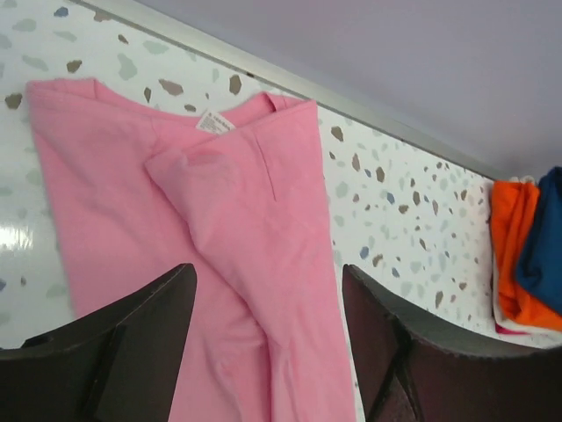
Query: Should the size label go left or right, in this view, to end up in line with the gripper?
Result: right
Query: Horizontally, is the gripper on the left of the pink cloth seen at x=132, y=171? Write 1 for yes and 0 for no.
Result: 0
